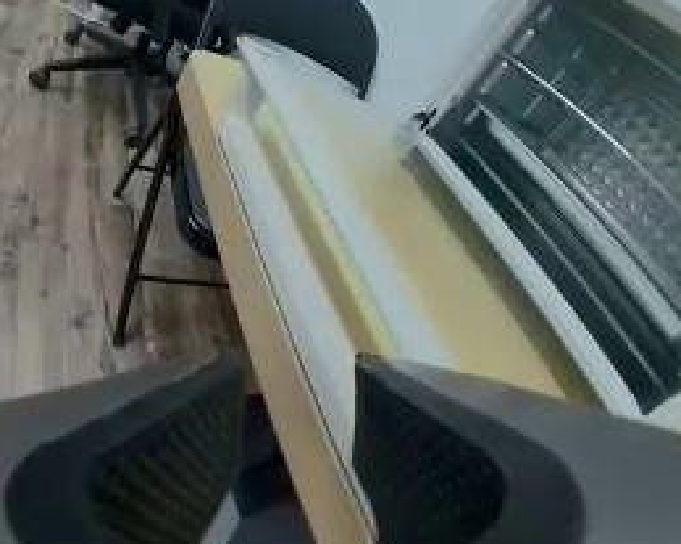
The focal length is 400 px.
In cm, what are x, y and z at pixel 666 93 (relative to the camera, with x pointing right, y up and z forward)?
(42.2, 19.8, 39.8)

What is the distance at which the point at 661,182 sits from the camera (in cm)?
43.3

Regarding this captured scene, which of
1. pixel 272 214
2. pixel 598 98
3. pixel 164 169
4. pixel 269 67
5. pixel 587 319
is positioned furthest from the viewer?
pixel 164 169

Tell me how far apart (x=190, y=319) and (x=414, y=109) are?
2.377 feet

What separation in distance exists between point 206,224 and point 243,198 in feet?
1.549

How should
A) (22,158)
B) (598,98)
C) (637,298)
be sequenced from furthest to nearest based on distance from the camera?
(22,158), (598,98), (637,298)

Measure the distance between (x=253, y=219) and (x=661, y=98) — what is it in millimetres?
531

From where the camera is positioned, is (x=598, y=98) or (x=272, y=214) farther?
(x=598, y=98)

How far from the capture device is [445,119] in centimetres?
39.1

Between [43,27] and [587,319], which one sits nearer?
[587,319]

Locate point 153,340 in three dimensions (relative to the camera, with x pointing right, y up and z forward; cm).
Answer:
(-40.7, -16.5, 84.6)

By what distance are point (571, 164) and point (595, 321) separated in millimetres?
275

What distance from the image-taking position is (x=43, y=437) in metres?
0.053

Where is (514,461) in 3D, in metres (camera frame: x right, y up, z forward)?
(0.027, -0.030, 0.060)

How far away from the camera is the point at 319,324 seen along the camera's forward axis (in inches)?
7.02

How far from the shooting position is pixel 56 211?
85.1 centimetres

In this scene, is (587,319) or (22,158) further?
(22,158)

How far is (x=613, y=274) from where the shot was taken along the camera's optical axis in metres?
0.324

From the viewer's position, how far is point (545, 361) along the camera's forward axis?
30.9cm

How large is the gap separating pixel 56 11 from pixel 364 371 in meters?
2.002

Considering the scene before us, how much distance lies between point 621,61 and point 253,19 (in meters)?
0.658

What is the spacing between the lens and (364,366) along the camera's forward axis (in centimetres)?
10.3

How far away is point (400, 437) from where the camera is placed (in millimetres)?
90
